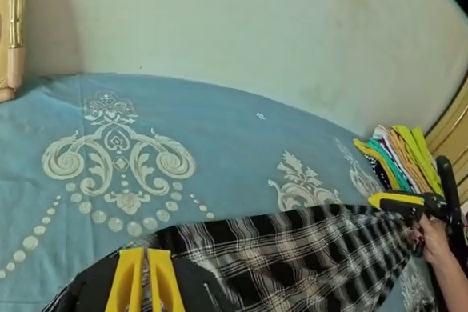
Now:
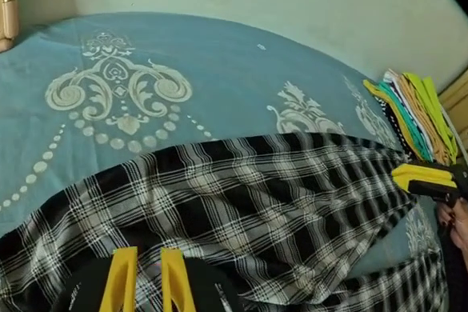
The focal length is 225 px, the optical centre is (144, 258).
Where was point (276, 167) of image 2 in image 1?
[279, 248]
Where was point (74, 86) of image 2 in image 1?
[73, 152]
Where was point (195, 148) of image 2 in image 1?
[198, 228]
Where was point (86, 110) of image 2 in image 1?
[84, 183]
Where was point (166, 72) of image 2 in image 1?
[169, 144]
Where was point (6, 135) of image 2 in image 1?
out of view
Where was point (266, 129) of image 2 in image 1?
[268, 207]
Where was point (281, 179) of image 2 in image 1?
[284, 261]
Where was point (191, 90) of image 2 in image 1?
[194, 165]
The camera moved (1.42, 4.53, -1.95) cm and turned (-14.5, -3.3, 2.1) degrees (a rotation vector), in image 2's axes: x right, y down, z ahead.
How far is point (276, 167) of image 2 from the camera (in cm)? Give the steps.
Match in image 1: (279, 248)
Lens distortion: too large to triangulate
Depth ≈ 30.6 cm
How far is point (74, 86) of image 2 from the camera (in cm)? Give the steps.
Match in image 1: (73, 152)
Lens distortion: too large to triangulate
Depth ≈ 30.7 cm
